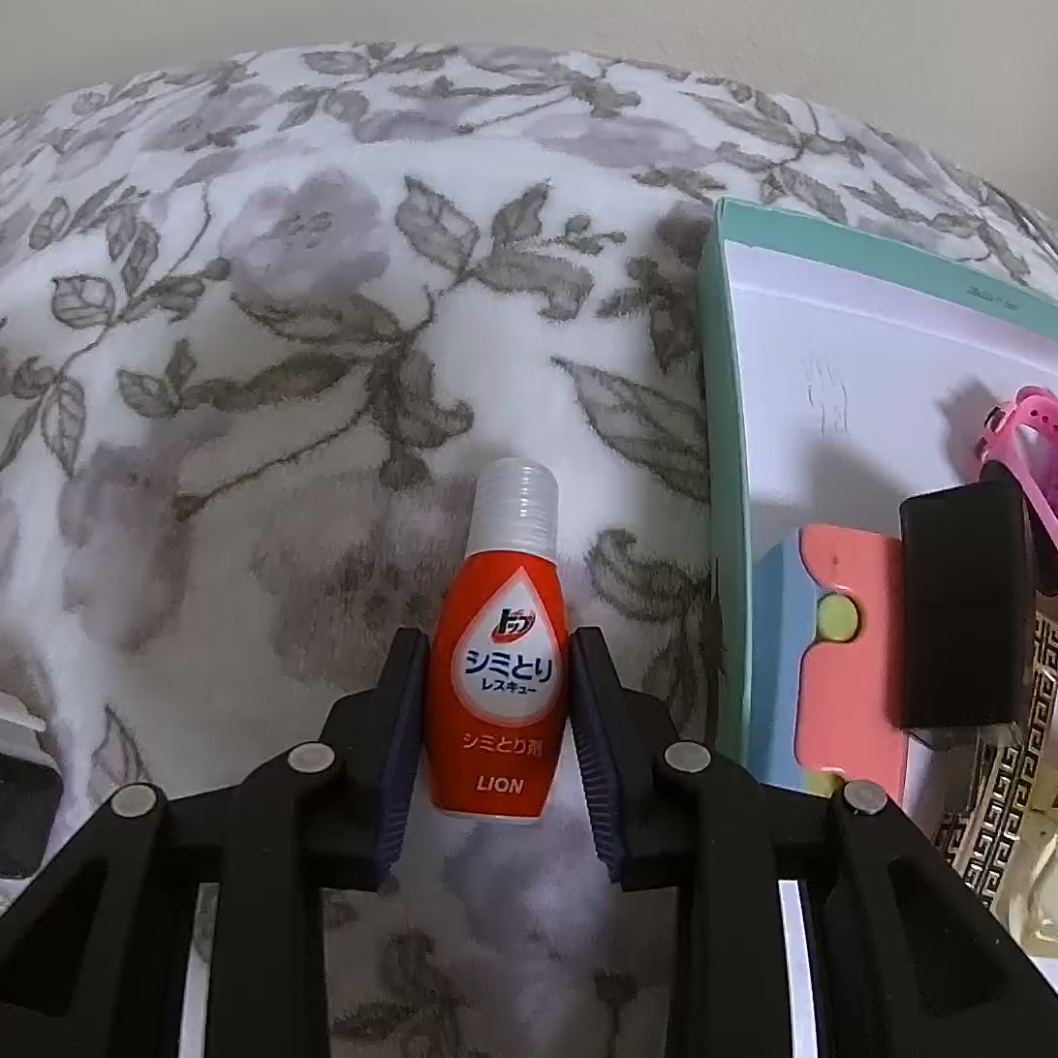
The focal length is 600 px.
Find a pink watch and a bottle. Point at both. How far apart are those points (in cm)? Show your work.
Pink watch: at (994, 448), depth ≈ 12.6 cm
Bottle: at (499, 648), depth ≈ 10.7 cm
Gap in the image plane ≈ 14.9 cm
Depth gap = 12.6 - 10.7 = 1.9 cm
Total distance = √(gap in the image plane² + depth gap²) = √(14.9² + 1.9²) = 15.0 cm
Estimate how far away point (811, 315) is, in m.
0.161
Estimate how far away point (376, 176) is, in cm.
19.6
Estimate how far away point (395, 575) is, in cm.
13.2
